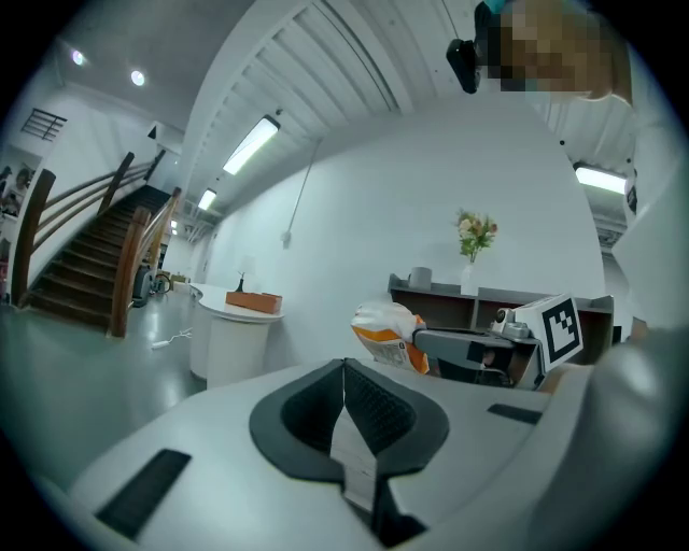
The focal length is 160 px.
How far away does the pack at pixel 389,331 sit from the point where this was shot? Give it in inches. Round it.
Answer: 7 in
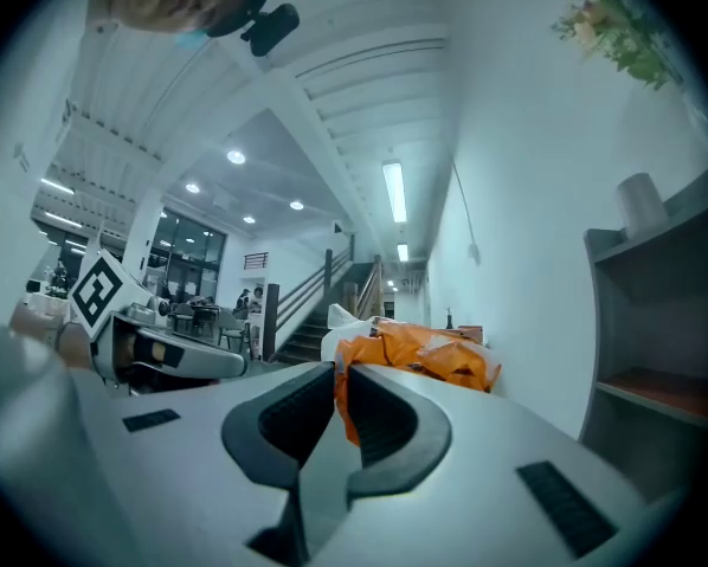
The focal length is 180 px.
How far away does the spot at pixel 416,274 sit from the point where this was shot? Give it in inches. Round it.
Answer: 170 in
